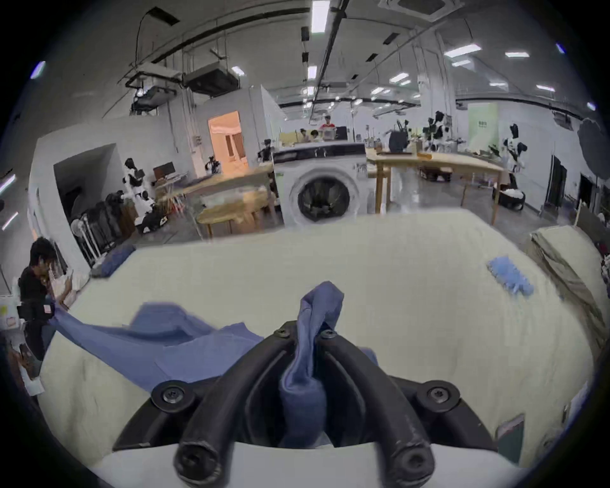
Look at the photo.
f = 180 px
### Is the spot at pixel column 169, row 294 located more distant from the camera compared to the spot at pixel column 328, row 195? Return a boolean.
false

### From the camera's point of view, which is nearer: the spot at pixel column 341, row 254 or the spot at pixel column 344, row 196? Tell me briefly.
Should be the spot at pixel column 341, row 254.

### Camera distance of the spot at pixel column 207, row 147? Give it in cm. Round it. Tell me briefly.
I'd say 496 cm.

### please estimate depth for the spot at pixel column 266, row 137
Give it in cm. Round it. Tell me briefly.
The depth is 504 cm.

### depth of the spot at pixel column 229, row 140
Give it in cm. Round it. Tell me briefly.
509 cm or so.

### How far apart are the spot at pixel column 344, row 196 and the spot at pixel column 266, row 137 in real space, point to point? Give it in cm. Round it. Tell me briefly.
Around 517 cm, point to point.

